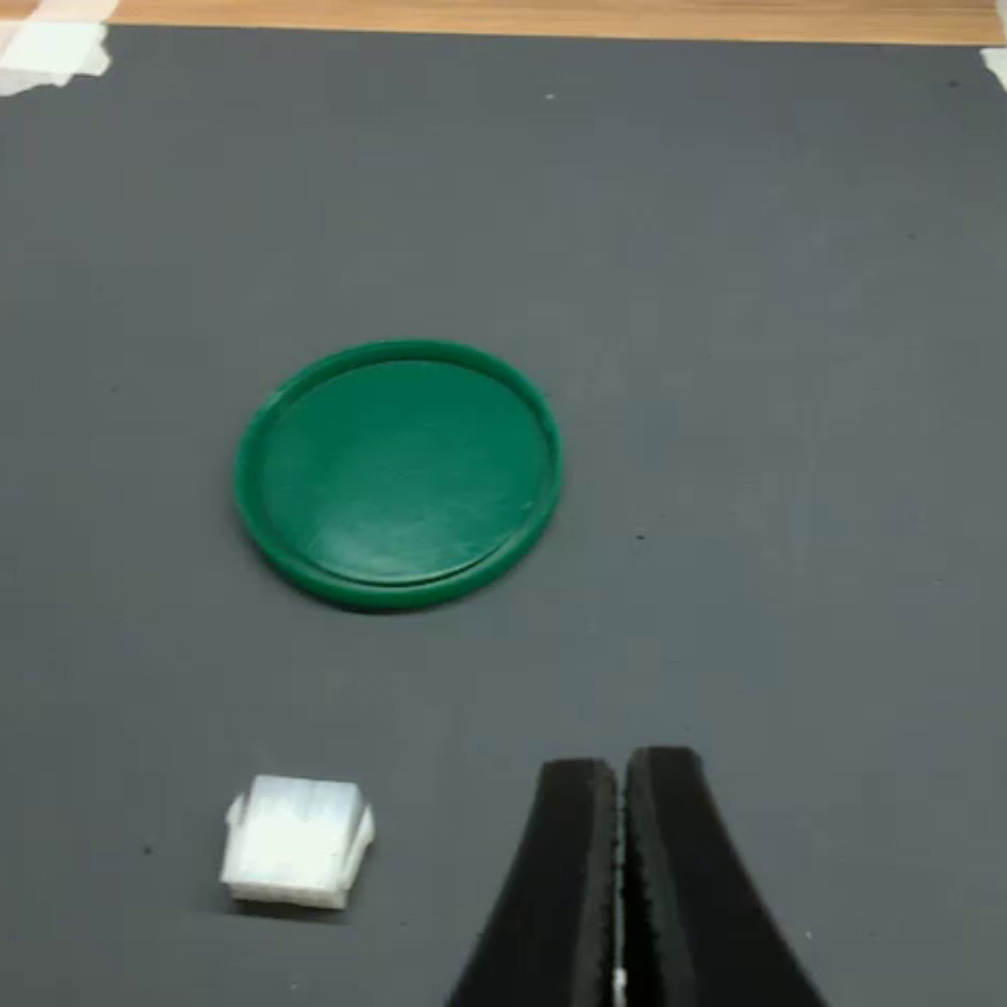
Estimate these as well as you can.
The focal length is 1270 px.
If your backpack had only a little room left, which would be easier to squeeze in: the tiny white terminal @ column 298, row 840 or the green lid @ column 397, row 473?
The tiny white terminal

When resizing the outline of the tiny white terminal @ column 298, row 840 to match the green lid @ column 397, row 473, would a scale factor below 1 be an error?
Yes

